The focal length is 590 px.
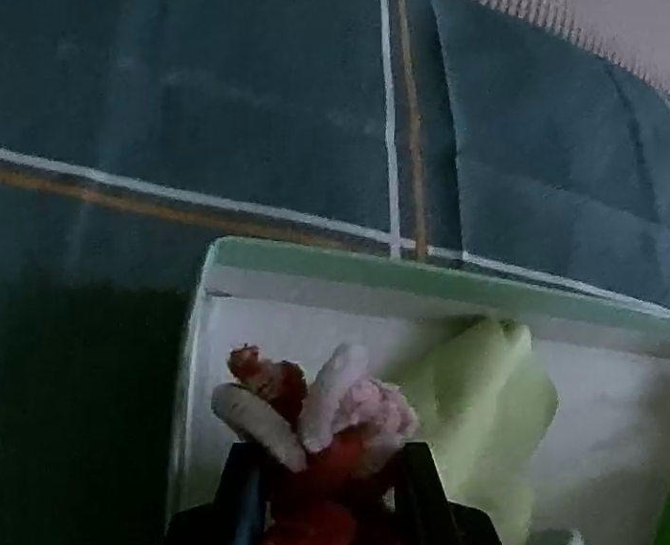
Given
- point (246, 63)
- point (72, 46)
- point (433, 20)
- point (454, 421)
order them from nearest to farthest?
point (454, 421), point (72, 46), point (246, 63), point (433, 20)

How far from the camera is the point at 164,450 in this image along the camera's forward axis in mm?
133

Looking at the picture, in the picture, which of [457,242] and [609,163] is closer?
[457,242]

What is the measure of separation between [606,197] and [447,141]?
79 millimetres

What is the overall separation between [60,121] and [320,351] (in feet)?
0.331

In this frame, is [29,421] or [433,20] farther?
[433,20]

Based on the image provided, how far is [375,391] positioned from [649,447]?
134 mm

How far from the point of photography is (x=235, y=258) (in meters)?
0.131

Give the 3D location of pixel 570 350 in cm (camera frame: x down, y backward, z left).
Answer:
(2.5, -18.5, -7.9)

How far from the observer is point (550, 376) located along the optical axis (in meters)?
0.178

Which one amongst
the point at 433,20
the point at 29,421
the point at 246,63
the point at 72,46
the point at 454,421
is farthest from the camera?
the point at 433,20

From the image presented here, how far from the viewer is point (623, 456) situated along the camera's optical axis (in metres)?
0.178

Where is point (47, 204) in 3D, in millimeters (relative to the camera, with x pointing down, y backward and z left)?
(-19, -145, 78)

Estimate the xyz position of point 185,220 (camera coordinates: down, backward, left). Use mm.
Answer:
(-15, -159, 41)

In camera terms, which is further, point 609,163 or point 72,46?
point 609,163

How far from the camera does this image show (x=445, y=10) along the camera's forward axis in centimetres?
24.6

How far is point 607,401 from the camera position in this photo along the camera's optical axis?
18.4 cm

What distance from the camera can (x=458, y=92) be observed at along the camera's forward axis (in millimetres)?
221

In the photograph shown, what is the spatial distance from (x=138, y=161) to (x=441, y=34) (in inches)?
5.67

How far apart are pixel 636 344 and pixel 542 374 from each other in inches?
1.81

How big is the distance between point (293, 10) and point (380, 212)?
91mm

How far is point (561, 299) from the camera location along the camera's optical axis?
16.3cm

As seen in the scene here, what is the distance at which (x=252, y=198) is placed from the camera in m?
0.169
